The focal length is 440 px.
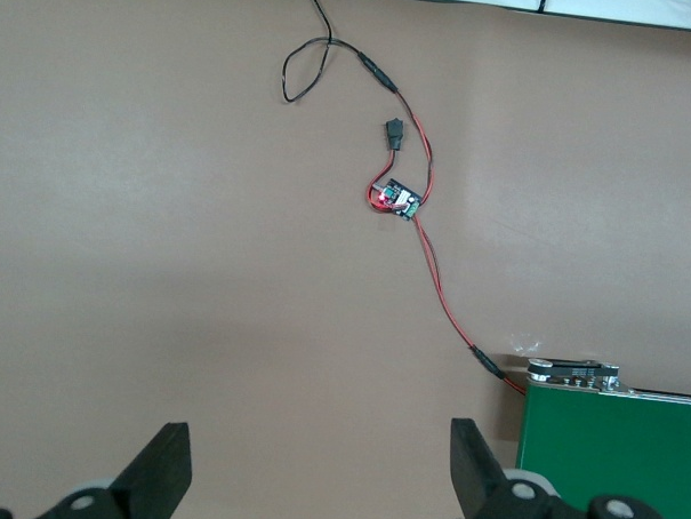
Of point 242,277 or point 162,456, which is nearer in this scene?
point 162,456

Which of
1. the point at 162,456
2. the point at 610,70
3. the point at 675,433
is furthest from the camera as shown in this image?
the point at 610,70

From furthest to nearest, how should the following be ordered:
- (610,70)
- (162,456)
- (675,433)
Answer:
(610,70)
(675,433)
(162,456)

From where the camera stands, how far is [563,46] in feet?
1.834

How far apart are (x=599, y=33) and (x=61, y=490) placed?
94.0cm

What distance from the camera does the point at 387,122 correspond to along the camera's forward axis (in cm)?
56.3

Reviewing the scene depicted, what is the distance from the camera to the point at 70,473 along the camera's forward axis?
0.608 meters

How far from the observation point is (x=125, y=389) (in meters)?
0.600

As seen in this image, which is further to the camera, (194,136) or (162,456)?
(194,136)

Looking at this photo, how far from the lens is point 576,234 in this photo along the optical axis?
22.53 inches

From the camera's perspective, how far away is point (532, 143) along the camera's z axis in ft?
1.861

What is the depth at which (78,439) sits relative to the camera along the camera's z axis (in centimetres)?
60.5

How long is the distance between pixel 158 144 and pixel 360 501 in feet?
1.805

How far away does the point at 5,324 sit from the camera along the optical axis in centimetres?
59.8

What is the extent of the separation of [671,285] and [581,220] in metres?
0.147

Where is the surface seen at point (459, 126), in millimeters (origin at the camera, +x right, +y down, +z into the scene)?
(147, -171, 568)

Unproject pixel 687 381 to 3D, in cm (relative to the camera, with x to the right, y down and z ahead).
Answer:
(45.6, 16.2, 57.9)

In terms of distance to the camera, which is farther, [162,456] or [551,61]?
[551,61]

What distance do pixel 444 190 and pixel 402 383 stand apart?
0.261m

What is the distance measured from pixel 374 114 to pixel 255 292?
0.912 feet

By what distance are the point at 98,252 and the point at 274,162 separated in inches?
10.38

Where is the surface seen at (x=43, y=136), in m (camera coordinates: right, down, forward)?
(-0.396, -0.161, 0.582)

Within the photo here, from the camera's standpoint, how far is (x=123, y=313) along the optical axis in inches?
23.40
